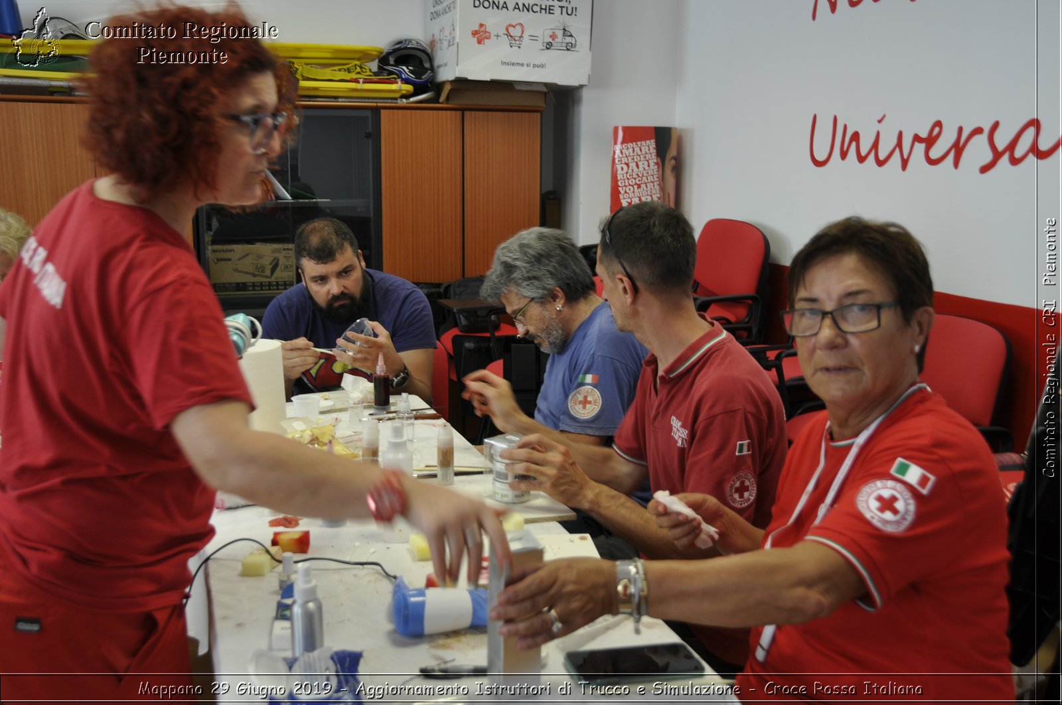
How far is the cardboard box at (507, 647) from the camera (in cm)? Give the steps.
Edges: (514, 531), (512, 684)
Actual size: about 23.6 cm
Size in the image = sqrt((514 - 512)^2 + (684 - 531)^2) = 153 px
Focal length: about 860 px
Depth = focal length * actual size / size in the image = 860 * 23.6 / 153 = 132.7 cm
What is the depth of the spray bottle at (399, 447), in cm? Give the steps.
Edges: (400, 420), (388, 468)
Actual size: about 13.2 cm
Size in the image = sqrt((400 - 388)^2 + (468 - 420)^2) = 49 px
Depth = focal length * actual size / size in the image = 860 * 13.2 / 49 = 231.7 cm
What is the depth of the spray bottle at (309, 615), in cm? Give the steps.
Edges: (304, 562), (308, 653)
Actual size: about 15.0 cm
Size in the image = sqrt((308 - 304)^2 + (653 - 562)^2) = 91 px
Depth = focal length * actual size / size in the image = 860 * 15.0 / 91 = 141.8 cm
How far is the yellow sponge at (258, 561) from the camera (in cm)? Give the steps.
Edges: (241, 562), (277, 563)
Actual size: about 7.6 cm
Size in the image = sqrt((277 - 241)^2 + (563 - 562)^2) = 36 px
Depth = focal length * actual size / size in the image = 860 * 7.6 / 36 = 181.6 cm
